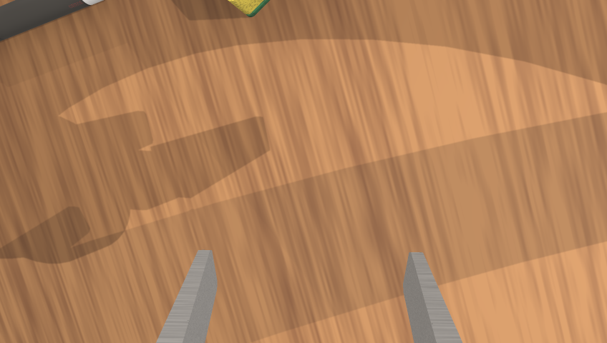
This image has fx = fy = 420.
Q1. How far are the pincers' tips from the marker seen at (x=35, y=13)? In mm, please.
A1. 228

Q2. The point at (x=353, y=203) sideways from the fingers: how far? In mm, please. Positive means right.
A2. +25

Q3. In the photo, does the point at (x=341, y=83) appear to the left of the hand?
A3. No

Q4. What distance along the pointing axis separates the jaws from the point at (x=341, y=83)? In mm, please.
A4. 134

